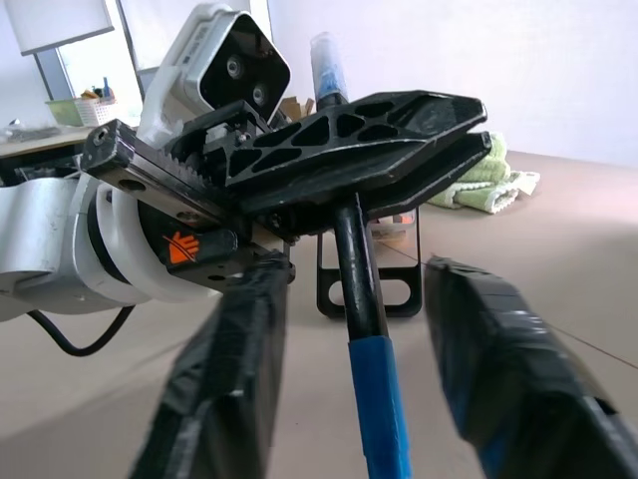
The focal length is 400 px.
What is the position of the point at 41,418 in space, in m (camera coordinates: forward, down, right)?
(0.242, 0.112, -0.170)

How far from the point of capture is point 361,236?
100 mm

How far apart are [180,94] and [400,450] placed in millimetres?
134

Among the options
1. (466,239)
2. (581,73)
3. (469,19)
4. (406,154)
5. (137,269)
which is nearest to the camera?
(406,154)

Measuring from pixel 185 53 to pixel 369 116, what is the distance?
0.272 feet

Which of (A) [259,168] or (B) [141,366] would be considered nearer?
(A) [259,168]

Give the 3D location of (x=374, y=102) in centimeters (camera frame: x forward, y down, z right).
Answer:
(10.2, -3.5, 1.5)

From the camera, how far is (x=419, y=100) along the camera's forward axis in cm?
9.8

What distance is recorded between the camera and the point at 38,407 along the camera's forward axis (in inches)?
9.88

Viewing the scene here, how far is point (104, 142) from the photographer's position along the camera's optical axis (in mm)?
91

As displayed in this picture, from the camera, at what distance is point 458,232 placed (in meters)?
0.411

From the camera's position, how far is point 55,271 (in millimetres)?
144

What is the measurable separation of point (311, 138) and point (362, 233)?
0.104 feet

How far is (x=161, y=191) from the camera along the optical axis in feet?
0.320

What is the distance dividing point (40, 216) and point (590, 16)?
0.781 meters

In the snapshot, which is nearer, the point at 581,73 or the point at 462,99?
the point at 462,99

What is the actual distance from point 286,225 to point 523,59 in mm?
767

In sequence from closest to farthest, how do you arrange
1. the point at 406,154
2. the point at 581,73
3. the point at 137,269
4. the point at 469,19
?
the point at 406,154 < the point at 137,269 < the point at 581,73 < the point at 469,19

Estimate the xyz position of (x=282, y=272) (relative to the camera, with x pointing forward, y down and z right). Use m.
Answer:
(0.101, 0.009, -0.008)

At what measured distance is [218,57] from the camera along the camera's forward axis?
14.6 centimetres

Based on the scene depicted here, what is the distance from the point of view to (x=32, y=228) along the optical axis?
14.5 cm

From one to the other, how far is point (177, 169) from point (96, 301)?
8.9cm

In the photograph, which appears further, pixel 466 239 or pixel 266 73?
pixel 466 239
